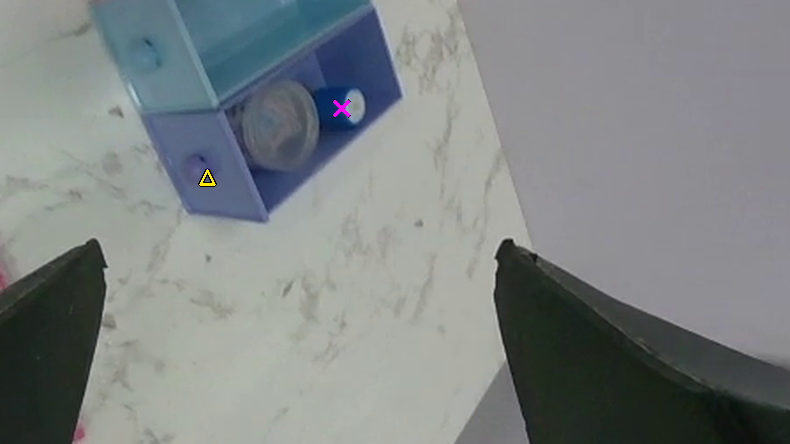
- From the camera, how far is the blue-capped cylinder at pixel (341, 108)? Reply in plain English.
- The blue-capped cylinder at pixel (341, 108) is at a depth of 47.3 cm.
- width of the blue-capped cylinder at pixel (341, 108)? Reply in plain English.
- The real-world width of the blue-capped cylinder at pixel (341, 108) is close to 3.3 cm.
